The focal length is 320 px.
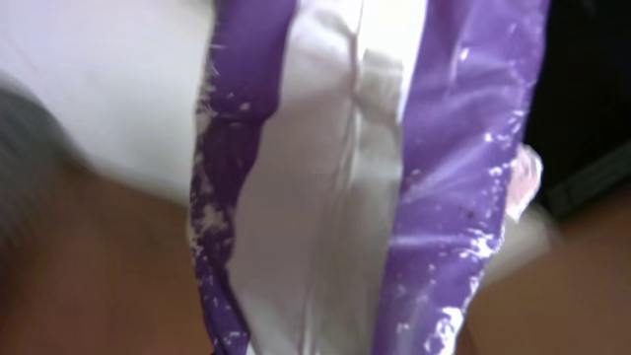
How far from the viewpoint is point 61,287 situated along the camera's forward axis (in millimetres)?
443

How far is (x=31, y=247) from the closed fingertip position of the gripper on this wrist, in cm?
54.3

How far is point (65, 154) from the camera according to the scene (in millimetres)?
558

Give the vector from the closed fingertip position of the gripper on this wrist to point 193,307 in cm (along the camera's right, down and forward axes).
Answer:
(-20.9, 18.4, 44.2)

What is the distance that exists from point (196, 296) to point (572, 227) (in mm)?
1004

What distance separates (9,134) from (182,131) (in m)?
0.27

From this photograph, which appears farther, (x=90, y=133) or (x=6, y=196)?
(x=90, y=133)

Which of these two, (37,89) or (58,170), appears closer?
(37,89)

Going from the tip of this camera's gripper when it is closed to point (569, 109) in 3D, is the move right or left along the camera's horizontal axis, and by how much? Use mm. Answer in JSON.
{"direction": "right", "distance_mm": 674}

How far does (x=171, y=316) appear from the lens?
1.664ft

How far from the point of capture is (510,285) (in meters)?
0.98

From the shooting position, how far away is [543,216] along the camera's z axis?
91.9 centimetres

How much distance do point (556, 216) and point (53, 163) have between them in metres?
1.24

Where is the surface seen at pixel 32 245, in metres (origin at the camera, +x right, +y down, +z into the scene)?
(-0.408, 0.095, 0.451)

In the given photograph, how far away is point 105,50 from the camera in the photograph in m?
0.45

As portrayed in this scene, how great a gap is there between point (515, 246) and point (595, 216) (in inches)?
8.78

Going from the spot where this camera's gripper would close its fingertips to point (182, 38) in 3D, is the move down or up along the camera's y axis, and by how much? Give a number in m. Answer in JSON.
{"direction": "up", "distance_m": 0.231}

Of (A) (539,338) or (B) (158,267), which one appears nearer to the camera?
(B) (158,267)

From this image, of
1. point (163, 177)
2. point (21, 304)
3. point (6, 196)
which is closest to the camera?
point (21, 304)

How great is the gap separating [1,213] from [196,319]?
1.046 feet

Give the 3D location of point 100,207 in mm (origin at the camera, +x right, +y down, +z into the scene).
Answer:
(-372, 50, 541)

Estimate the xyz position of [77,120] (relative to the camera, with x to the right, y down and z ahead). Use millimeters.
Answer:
(-398, -95, 523)

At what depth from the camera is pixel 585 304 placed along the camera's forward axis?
0.82 meters

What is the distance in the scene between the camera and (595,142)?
92.8cm

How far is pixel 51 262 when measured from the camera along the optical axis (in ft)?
1.49

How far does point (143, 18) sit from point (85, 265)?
14.50 inches

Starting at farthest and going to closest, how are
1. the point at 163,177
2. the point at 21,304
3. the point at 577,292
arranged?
the point at 577,292
the point at 163,177
the point at 21,304
